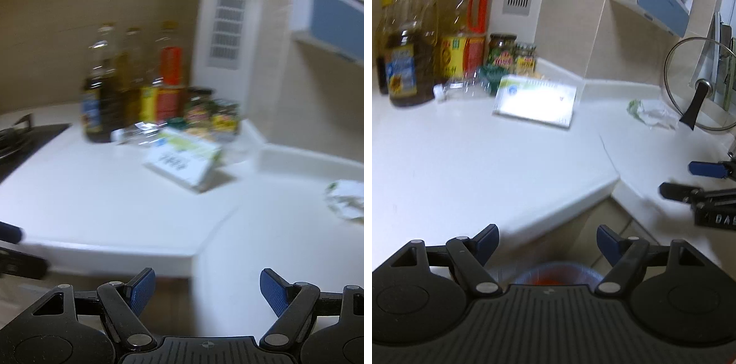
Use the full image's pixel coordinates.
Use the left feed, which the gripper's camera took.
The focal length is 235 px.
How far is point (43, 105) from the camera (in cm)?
61.7
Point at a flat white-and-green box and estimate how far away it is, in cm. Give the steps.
Pixel: (183, 159)
Edges: (170, 179), (194, 135)
Apparent size = √((194 - 170)² + (179 - 135)²) = 50 px
Actual size ≈ 7.9 cm
Depth = focal length · actual size / apparent size = 235 · 7.9 / 50 = 37.1 cm
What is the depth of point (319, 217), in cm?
33.4
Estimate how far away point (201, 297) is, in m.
0.204
